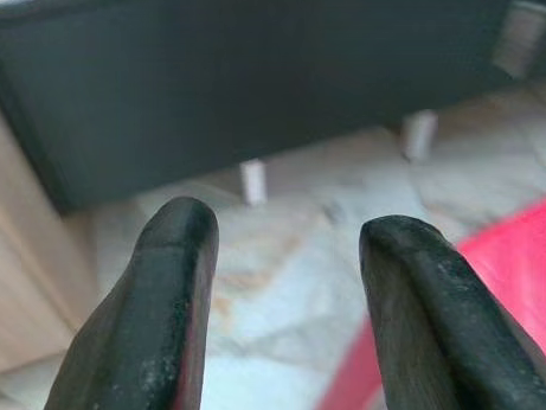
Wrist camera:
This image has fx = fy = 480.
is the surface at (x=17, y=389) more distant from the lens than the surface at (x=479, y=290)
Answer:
yep
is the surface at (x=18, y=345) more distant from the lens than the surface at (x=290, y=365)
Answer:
nope
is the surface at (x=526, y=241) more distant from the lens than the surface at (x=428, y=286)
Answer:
yep
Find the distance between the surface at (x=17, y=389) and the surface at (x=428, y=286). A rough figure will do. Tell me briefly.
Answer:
93 cm
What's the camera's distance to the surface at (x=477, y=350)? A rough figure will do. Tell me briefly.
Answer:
Approximately 6 cm.
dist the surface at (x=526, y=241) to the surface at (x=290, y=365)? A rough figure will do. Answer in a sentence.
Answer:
It comes to 50 cm.
